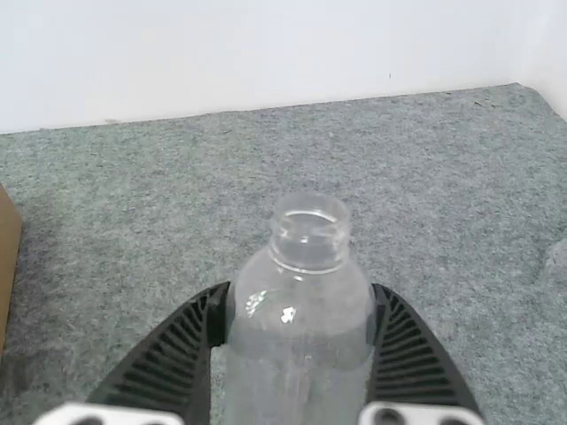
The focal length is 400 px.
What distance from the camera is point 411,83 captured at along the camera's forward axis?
491mm

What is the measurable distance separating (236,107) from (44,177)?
0.207 m

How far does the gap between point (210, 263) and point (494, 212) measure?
0.248m

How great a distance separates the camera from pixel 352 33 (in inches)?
17.02

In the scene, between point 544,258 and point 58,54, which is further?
point 58,54

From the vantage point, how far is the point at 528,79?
20.31 inches

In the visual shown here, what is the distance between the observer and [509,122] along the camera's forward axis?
1.489ft

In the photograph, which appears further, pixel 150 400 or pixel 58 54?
pixel 58 54

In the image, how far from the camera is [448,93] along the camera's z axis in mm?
500

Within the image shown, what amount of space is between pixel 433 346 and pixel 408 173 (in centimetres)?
31.1

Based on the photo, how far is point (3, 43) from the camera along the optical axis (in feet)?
1.185

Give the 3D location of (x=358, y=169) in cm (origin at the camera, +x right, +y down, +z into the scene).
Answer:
(6.5, -4.3, 38.9)

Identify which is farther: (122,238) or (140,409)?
(122,238)

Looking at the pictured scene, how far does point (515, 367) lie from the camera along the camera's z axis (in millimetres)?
254

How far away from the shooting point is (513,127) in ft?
1.470

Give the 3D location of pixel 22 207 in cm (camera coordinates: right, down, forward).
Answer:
(-22.9, -0.5, 34.0)

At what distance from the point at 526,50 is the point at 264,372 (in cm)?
54.4

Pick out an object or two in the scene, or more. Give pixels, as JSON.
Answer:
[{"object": "upright clear bottle", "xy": [306, 284]}]
